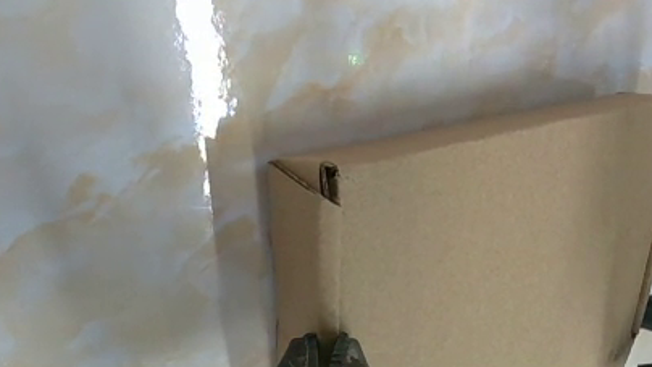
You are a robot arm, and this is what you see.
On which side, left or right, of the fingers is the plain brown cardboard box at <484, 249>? right
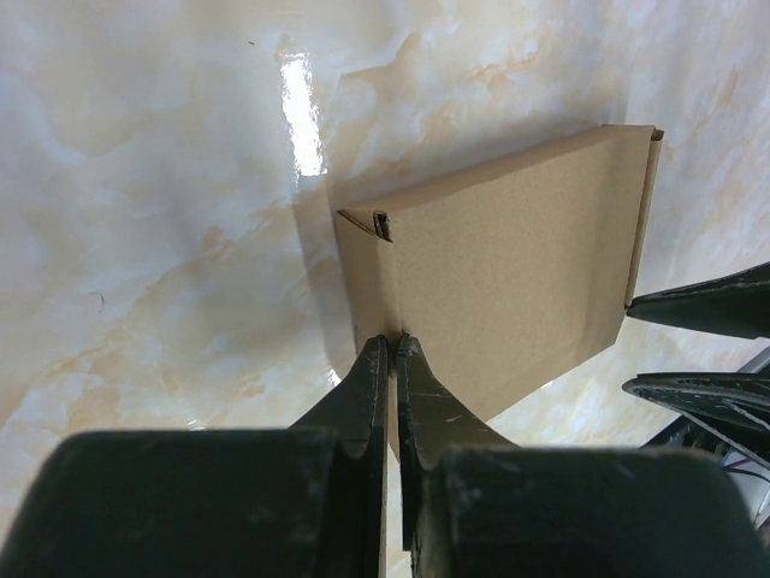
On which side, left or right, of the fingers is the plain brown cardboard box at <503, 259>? right
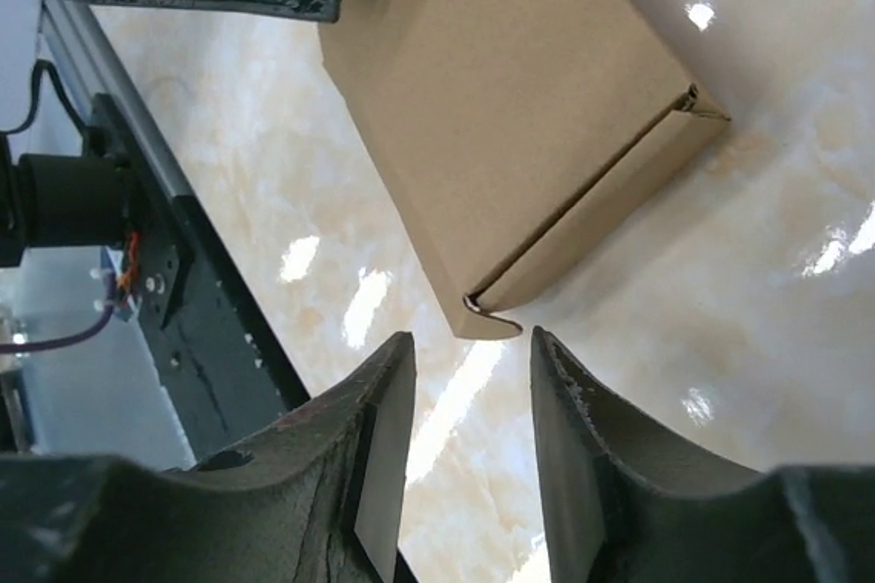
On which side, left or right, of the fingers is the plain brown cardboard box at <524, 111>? right
